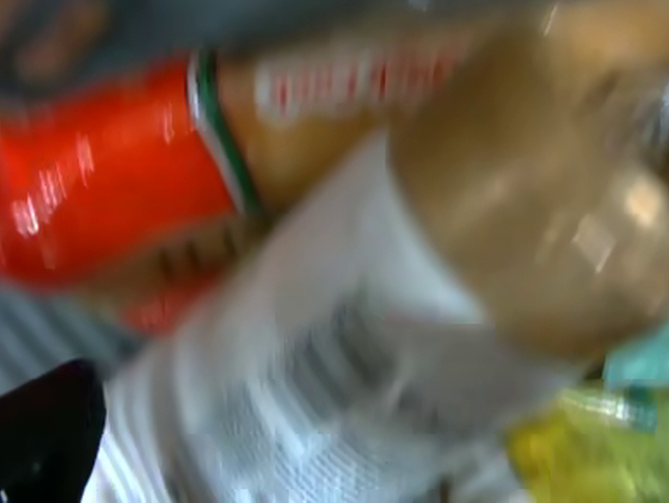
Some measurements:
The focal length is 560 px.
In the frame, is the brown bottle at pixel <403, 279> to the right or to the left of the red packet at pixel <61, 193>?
right
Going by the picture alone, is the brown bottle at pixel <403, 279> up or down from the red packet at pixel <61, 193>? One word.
down
